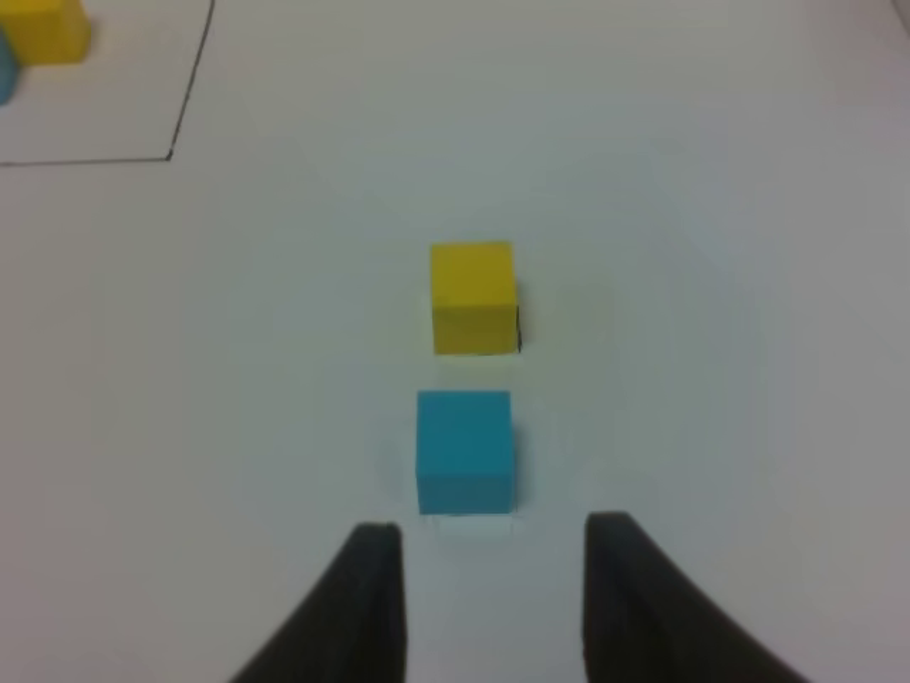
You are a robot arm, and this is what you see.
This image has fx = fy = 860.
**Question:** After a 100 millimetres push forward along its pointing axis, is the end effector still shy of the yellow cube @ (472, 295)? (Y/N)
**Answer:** Y

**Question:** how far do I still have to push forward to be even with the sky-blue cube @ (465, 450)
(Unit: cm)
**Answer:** 21.9 centimetres

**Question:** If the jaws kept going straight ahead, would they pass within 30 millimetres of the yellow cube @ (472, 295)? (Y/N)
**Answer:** N

